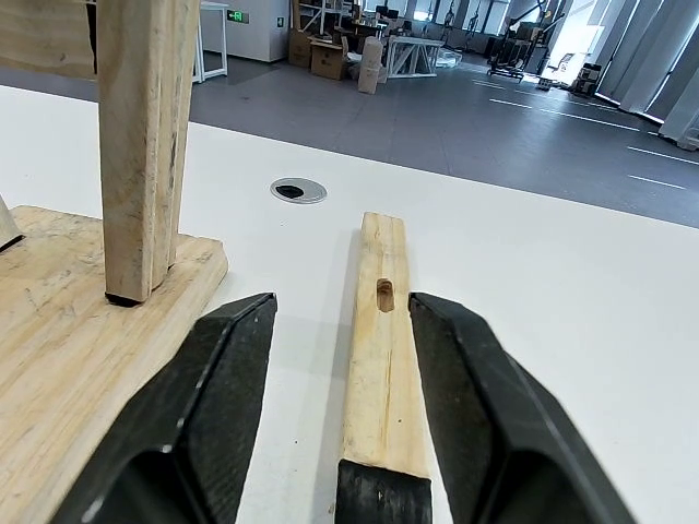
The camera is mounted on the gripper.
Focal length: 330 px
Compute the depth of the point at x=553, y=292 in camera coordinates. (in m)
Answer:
Roughly 0.27 m.
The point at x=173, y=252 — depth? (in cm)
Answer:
Estimated at 18 cm.
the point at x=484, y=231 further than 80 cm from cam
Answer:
Nope.
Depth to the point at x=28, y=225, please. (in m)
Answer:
Roughly 0.20 m.
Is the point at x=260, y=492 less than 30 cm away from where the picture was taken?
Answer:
Yep.
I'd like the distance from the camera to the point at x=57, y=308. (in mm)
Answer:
155 mm or so.
